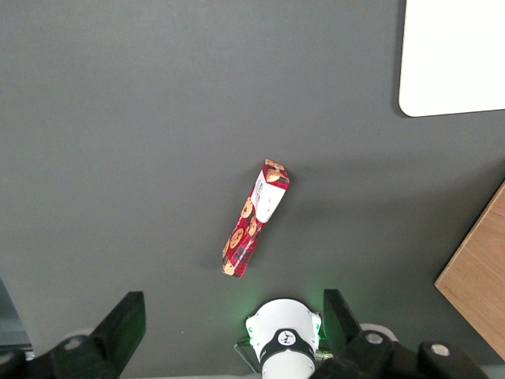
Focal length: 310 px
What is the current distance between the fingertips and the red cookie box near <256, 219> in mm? Approximately 410mm.
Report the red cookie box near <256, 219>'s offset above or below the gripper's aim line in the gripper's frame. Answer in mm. 64mm down.
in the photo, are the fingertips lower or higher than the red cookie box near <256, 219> Lower.
